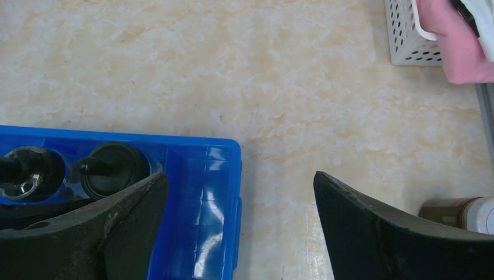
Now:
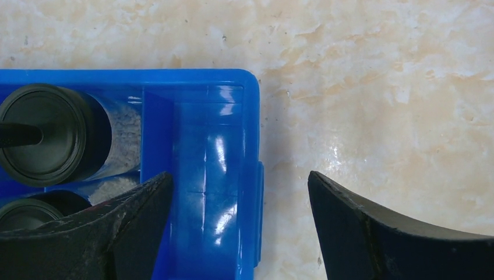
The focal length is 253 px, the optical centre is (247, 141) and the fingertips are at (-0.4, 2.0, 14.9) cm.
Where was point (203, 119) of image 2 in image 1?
[202, 171]
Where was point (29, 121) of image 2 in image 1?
[106, 162]
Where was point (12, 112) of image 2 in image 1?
[98, 155]
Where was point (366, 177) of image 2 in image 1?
[314, 216]
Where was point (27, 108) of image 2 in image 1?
[106, 154]
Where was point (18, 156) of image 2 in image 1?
[95, 182]
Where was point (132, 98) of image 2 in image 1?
[158, 153]
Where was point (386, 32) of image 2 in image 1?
[325, 120]
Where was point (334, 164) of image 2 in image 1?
[292, 206]
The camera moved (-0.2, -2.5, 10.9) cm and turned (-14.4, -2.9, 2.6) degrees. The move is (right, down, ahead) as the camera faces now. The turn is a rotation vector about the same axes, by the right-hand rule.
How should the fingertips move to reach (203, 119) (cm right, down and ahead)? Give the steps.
Same point in image 1: (202, 171)
Lens distortion: small
With the camera's turn undone = (202, 171) rotated by (14.4, 2.9, -2.6) degrees = (215, 109)
Disparity in x = 215 - 203 = 12 px
Pixels from centre = 215 - 247 = -32 px
Depth = (focal length * move right - pixels from centre * move ahead) / disparity = (253 * (-0.2) - (-32) * 10.9) / 12 = (-50.6 - (-348.8)) / 12 = 298.2 / 12 = 24.8 cm
Right of the camera = (x - centre x) * depth / focal length = (203 - 247) * 24.8 / 253 = -4.3 cm
Down from the camera = (y - centre y) * depth / focal length = (119 - 141) * 24.8 / 253 = -2.2 cm
From the fingertips = (right, down, depth) - fingertips = (-4.3, -2.2, 24.8) - (-0.4, 2.0, 14.9) = (-3.9, -4.2, 9.9) cm
Would closing now pinch that exact spot? no
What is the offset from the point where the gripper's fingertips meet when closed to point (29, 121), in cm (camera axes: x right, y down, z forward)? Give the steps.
Same point in image 1: (106, 162)
Lens distortion: small
With the camera's turn undone = (106, 162) rotated by (14.4, 2.9, -2.6) degrees = (121, 104)
Disparity in x = 121 - 29 = 92 px
Pixels from centre = 121 - 247 = -126 px
Depth = (focal length * move right - pixels from centre * move ahead) / disparity = (253 * (-0.2) - (-126) * 10.9) / 92 = (-50.6 - (-1373.4)) / 92 = 1322.8 / 92 = 14.4 cm
Right of the camera ≈ -12.6 cm
Down from the camera ≈ -1.2 cm
From the fingertips = (right, down, depth) - fingertips = (-12.6, -1.2, 14.4) - (-0.4, 2.0, 14.9) = (-12.2, -3.2, -0.5) cm
Would closing now pinch that exact spot? no
